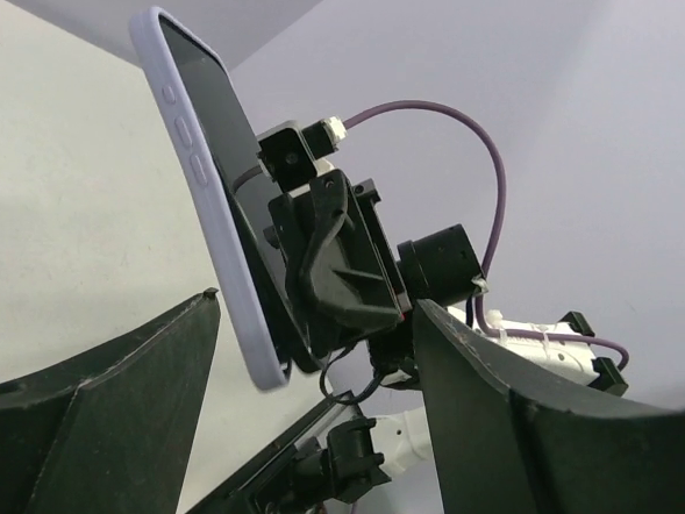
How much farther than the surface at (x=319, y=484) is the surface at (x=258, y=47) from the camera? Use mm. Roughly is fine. 383 millimetres
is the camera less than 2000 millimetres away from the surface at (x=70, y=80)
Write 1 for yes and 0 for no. 1
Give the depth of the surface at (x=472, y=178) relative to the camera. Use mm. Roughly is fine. 851 millimetres
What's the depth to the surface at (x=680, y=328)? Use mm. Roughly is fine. 758 millimetres
